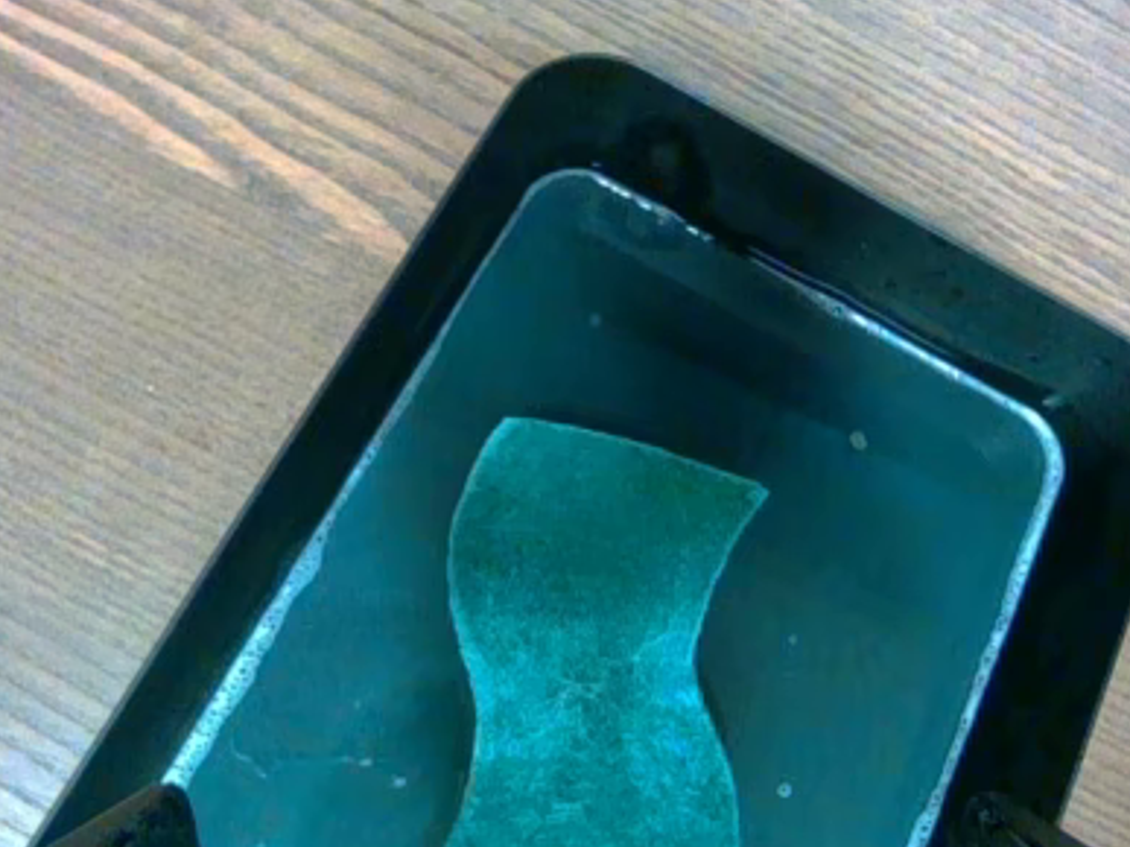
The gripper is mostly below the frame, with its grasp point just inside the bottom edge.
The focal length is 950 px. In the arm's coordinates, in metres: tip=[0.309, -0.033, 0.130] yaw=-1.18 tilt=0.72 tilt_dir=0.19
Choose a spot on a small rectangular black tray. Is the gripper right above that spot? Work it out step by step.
Small rectangular black tray: at (1111, 419)
Where the gripper would land: (482, 787)
Gap right in the image ≈ 0.161 m
Gap up in the image ≈ 0.092 m
Image right, in the arm's axes = (cos(yaw), sin(yaw)) = (cos(-1.18), sin(-1.18)) = (0.381, -0.925)
Image up, in the arm's axes = (-sin(yaw), cos(yaw)) = (0.925, 0.381)
Move = gap right × image right + gap up × image up = 0.161 × (0.381, -0.925) + 0.092 × (0.925, 0.381) = (0.146, -0.114) m
Target = tip + move = (0.309, -0.033) + (0.146, -0.114) = (0.455, -0.147) m
Distance to move = √(0.146² + (-0.114)²) = 0.185 m
Lined up (within 0.02 m)? 0.185 ≥ 0.02, so no
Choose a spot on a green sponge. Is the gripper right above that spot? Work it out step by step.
Green sponge: at (585, 708)
Where the gripper would land: (482, 787)
Gap right in the image ≈ 0.021 m
Gap up in the image ≈ 0.016 m
Image right, in the arm's axes = (cos(yaw), sin(yaw)) = (cos(-1.18), sin(-1.18)) = (0.381, -0.925)
Image up, in the arm's axes = (-sin(yaw), cos(yaw)) = (0.925, 0.381)
Move = gap right × image right + gap up × image up = 0.021 × (0.381, -0.925) + 0.016 × (0.925, 0.381) = (0.023, -0.013) m
Target = tip + move = (0.309, -0.033) + (0.023, -0.013) = (0.332, -0.046) m
Distance to move = √(0.023² + (-0.013)²) = 0.026 m
Lined up (within 0.02 m)? 0.026 ≥ 0.02, so no
